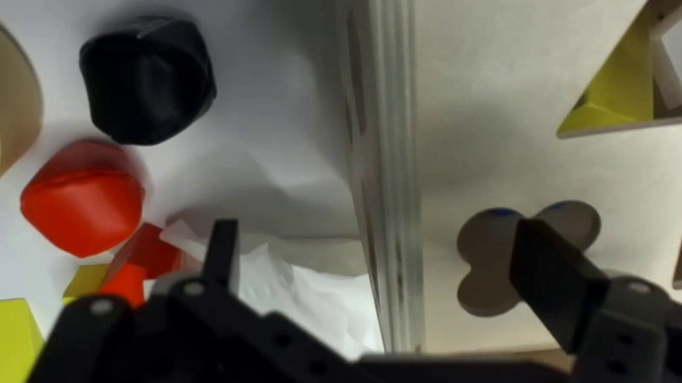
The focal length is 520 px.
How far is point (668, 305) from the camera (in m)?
0.112
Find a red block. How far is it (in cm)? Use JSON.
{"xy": [83, 194], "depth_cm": 23.9}
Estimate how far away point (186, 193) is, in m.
0.286
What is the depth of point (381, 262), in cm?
15.5
